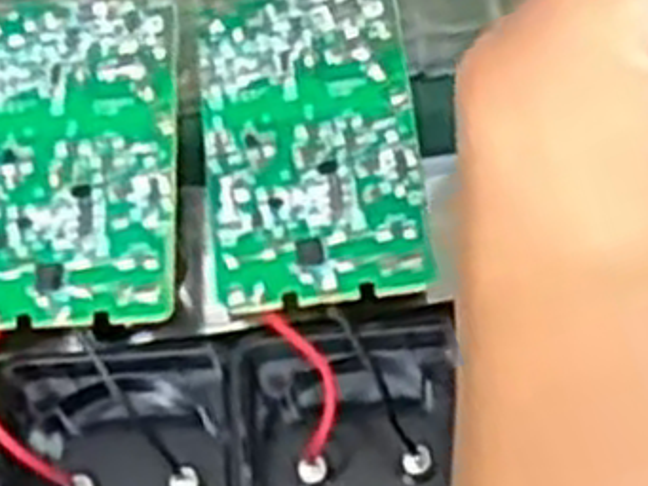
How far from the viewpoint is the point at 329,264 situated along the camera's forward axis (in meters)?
0.234

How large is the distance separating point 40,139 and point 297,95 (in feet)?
0.150

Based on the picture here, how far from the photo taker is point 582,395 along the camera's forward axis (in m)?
0.165

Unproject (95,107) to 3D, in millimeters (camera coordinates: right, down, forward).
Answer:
(-40, -24, 252)

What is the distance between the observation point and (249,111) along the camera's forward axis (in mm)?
250

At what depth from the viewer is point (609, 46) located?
0.580 ft

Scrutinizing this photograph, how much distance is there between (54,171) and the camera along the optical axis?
24.7 cm

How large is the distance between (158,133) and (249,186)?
0.79 inches

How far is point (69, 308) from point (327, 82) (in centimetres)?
6.0

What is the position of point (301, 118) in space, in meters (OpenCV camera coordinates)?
(-0.004, -0.022, 0.248)

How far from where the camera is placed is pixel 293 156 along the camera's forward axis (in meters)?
0.245

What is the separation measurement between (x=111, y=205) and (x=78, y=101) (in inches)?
0.85

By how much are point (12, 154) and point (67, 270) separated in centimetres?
2.5

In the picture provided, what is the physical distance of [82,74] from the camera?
0.255 m

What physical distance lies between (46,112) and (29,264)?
0.029 metres

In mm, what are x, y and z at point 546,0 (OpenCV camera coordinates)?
(29, -32, 185)

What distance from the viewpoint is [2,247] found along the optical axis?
0.794 feet

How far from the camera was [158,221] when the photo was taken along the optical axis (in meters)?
0.243
